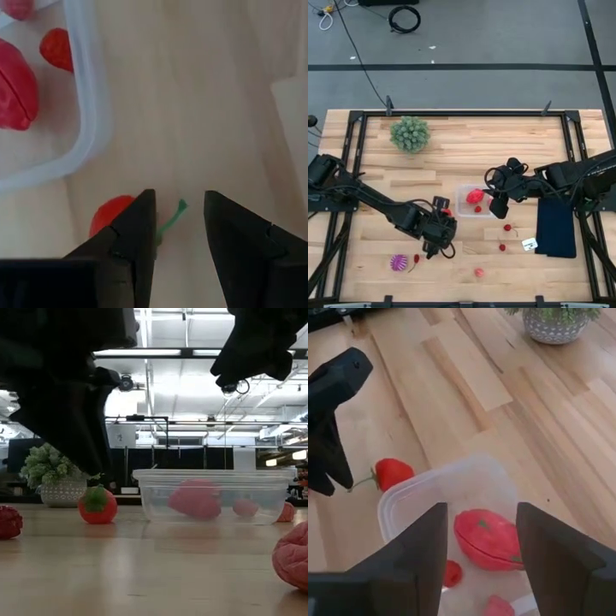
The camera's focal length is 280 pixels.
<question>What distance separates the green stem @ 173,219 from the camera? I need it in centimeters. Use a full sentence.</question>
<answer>Seen from the camera, the green stem @ 173,219 lies at a depth of 16.8 cm.</answer>
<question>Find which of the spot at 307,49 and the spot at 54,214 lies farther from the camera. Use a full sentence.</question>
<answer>Between the spot at 307,49 and the spot at 54,214, the object deeper in the scene is the spot at 54,214.</answer>
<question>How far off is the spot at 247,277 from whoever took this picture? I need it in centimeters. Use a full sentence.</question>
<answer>From the look of it, the spot at 247,277 is 6.8 cm from the camera.</answer>
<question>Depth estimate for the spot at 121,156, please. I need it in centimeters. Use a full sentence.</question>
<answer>Relative to the camera, the spot at 121,156 sits at a depth of 18.2 cm.</answer>
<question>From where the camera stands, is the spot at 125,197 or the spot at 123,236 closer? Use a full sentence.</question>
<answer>From the camera's viewpoint, the closer of the spot at 125,197 and the spot at 123,236 is the spot at 123,236.</answer>
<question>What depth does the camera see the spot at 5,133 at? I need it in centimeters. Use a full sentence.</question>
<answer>The camera's distance to the spot at 5,133 comes out to 21.3 cm.</answer>
